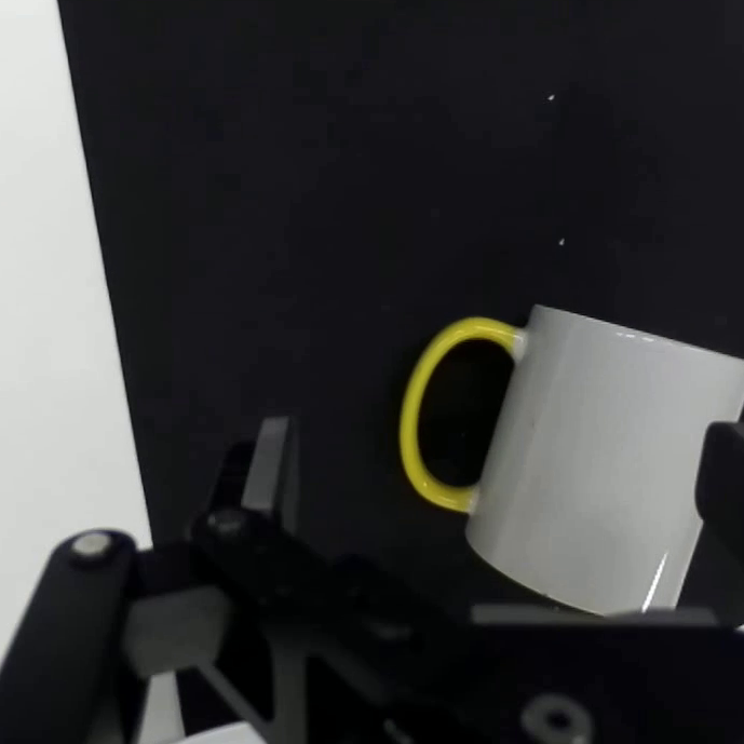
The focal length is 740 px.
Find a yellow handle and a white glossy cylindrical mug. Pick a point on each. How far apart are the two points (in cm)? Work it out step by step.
Yellow handle: pixel (470, 329), depth ≈ 28.2 cm
White glossy cylindrical mug: pixel (584, 524), depth ≈ 25.2 cm
Difference across the image ≈ 7.6 cm
Depth difference = 28.2 − 25.2 = 3.0 cm
Straight-line distance = √(difference across the image² + depth difference²) = √(7.6² + 3.0²) = 8.2 cm
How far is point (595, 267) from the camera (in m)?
0.314
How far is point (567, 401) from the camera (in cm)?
25.4
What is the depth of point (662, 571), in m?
0.255
